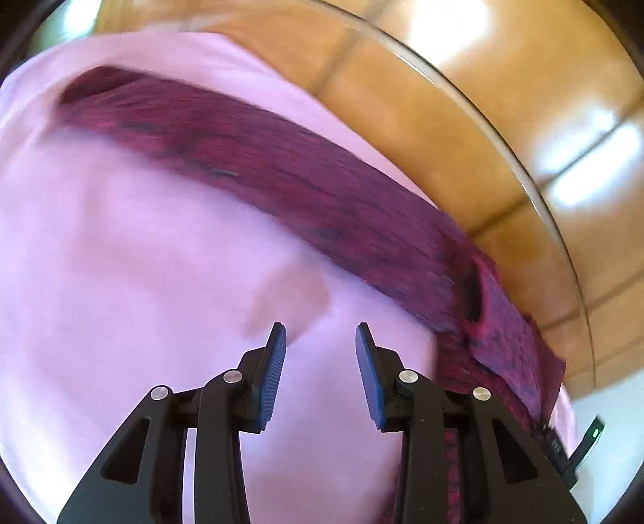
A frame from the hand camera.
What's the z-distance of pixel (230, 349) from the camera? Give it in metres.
Roughly 0.112 metres.
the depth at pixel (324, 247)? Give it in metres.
Roughly 0.157 metres.
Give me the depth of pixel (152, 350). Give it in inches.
Roughly 3.6 inches.
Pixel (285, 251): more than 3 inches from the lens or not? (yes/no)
Yes.
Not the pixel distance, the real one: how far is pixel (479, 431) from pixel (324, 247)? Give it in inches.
Roughly 5.2 inches.
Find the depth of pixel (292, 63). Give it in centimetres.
Roughly 32.4 centimetres.
